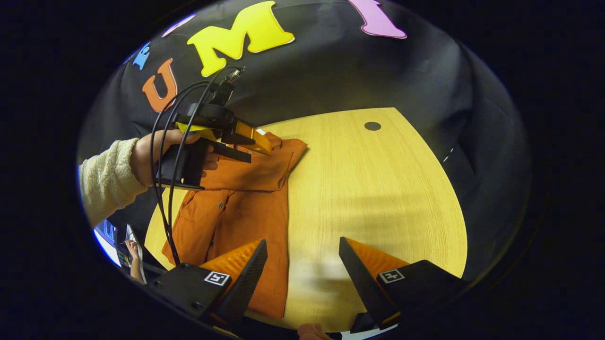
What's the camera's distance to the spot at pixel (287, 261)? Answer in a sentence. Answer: The spot at pixel (287, 261) appears at a camera distance of 229 millimeters.
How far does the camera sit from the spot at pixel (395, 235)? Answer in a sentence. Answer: The spot at pixel (395, 235) appears at a camera distance of 208 millimeters.
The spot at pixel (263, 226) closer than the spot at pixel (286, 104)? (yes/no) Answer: yes
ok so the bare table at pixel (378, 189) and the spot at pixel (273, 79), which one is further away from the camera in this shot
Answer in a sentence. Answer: Between the bare table at pixel (378, 189) and the spot at pixel (273, 79), the more distant from the lens is the spot at pixel (273, 79).
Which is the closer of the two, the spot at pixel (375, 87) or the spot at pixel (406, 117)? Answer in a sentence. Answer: Looking at the spot at pixel (375, 87) and the spot at pixel (406, 117), what sits nearer the lens is the spot at pixel (375, 87).
